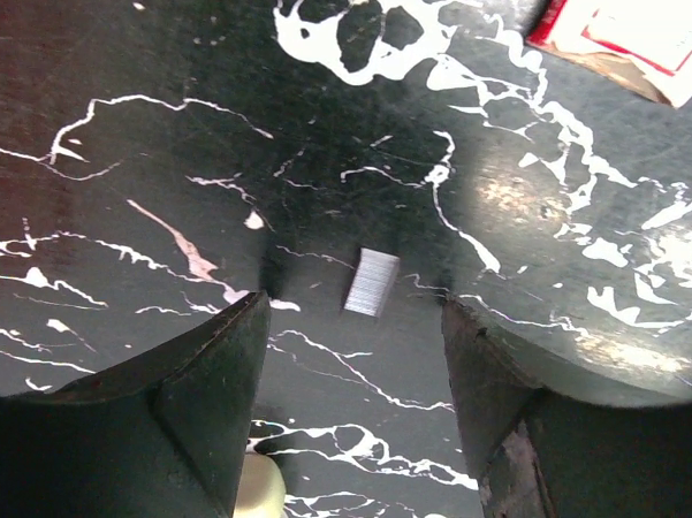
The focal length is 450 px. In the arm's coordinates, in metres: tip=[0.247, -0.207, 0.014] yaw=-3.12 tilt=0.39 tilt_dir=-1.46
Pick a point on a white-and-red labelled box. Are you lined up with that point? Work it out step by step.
White-and-red labelled box: at (646, 25)
Spot straight below the gripper: (354, 296)
Gap right in the image: about 0.066 m
Gap up in the image: about 0.085 m
Image right, in the arm's axes = (cos(yaw), sin(yaw)) = (cos(-3.12), sin(-3.12)) = (-1.000, -0.022)
Image up, in the arm's axes = (-sin(yaw), cos(yaw)) = (0.022, -1.000)
Move = gap right * image right + gap up * image up = 0.066 * (-1.000, -0.022) + 0.085 * (0.022, -1.000) = (-0.064, -0.086) m
Target = tip + move = (0.247, -0.207) + (-0.064, -0.086) = (0.183, -0.293) m
Distance to move = sqrt((-0.064)^2 + (-0.086)^2) = 0.107 m
Lined up (within 0.02 m)? 0.107 >= 0.02, so no
